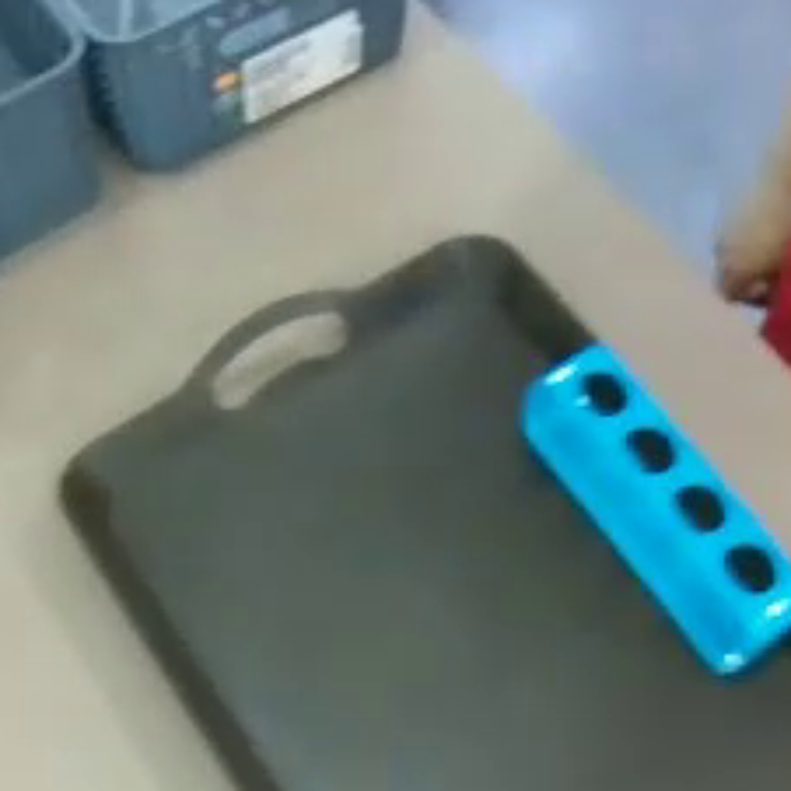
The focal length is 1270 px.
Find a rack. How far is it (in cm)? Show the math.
Pixel: (670, 509)
Opposite edges: (549, 372), (778, 647)
Size in pixels = √((778 − 549)² + (647 − 372)²) = 358 px
Actual size ≈ 17.4 cm
Depth = focal length × actual size / size in pixels = 1270 × 17.4 / 358 = 61.7 cm
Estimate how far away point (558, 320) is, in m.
0.67
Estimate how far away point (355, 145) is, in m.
0.77
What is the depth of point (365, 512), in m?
0.66
